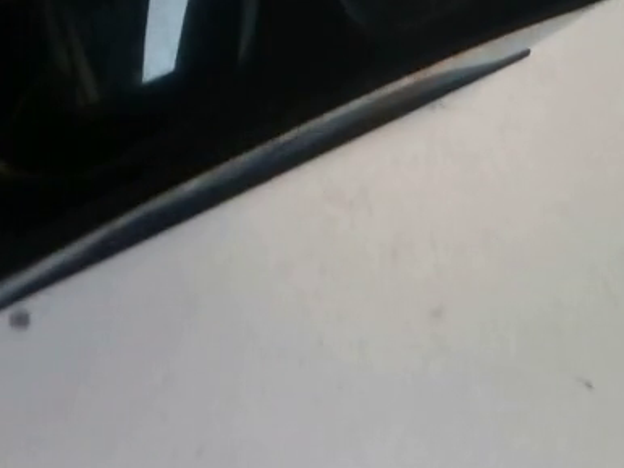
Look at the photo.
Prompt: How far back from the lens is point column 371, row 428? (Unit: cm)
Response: 20.0 centimeters.

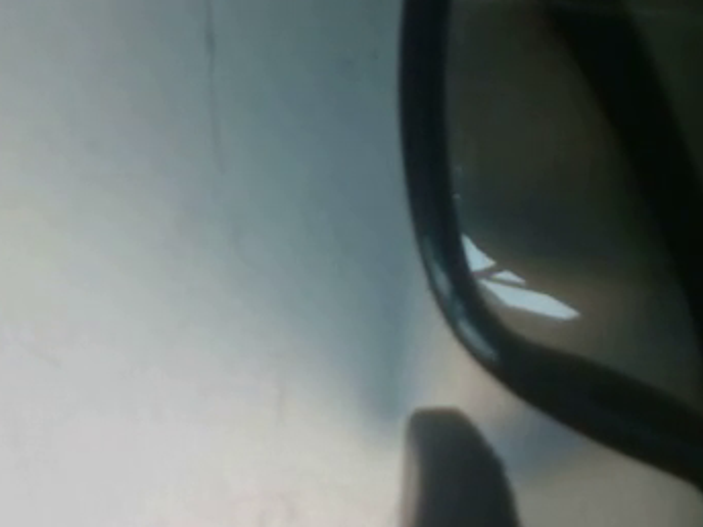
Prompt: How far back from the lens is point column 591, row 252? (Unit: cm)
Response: 13.9 centimeters.

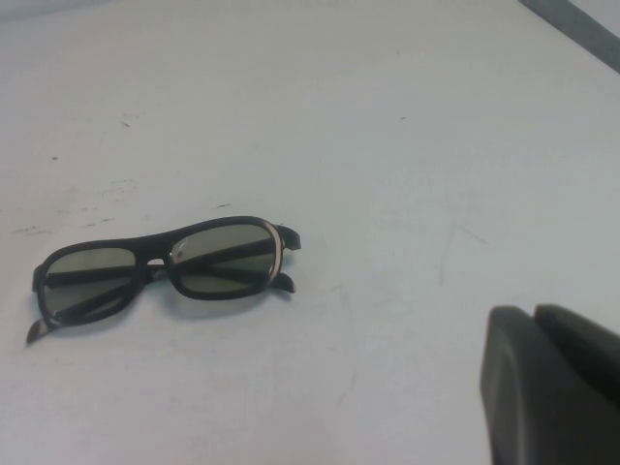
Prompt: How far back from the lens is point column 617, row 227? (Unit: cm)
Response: 33.7 centimeters.

